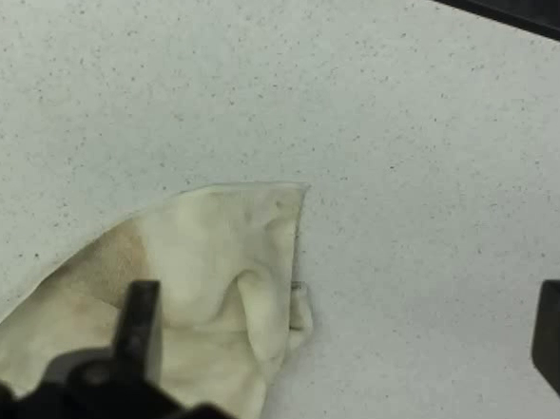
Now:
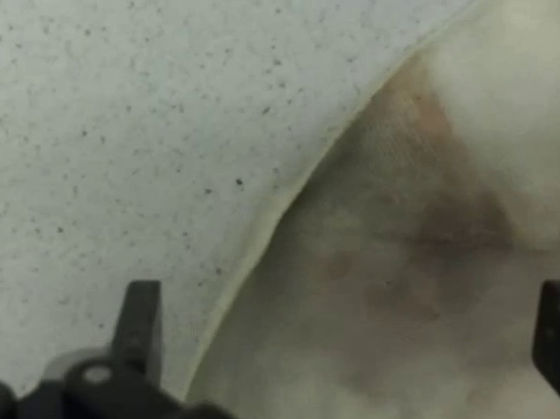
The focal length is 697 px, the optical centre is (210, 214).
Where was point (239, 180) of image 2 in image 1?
[36, 254]
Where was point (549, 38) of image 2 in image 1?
[197, 227]
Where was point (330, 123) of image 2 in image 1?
[87, 238]
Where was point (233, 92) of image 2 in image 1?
[40, 213]
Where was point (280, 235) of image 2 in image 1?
[53, 286]
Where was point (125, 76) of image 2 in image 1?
out of view
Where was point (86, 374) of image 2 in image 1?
on the gripper
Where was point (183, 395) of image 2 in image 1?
out of view
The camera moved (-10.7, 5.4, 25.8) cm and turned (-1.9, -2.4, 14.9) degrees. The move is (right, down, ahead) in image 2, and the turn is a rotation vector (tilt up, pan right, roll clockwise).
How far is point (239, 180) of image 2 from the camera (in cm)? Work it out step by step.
In image 1: (36, 254)
Lens distortion: small
Corrected for the turn = (36, 254) rotated by (1.9, 2.4, -14.9) degrees = (80, 270)
Shift in x = 80 - 239 = -159 px
Pixels from centre = 80 - 210 = -130 px
Depth = (focal length * move right - pixels from centre * move ahead) / shift = (697 * (-10.7) - (-130) * 25.8) / (-159) = (-7457.9 - (-3354)) / (-159) = -4103.9 / (-159) = 25.8 cm
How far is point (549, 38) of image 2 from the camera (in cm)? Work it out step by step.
In image 1: (197, 227)
Lens distortion: small
Corrected for the turn = (197, 227) rotated by (1.9, 2.4, -14.9) degrees = (227, 203)
Shift in x = 227 - 549 = -322 px
Pixels from centre = 227 - 210 = 17 px
Depth = (focal length * move right - pixels from centre * move ahead) / shift = (697 * (-10.7) - 17 * 25.8) / (-322) = (-7457.9 - 438.6) / (-322) = -7896.5 / (-322) = 24.5 cm
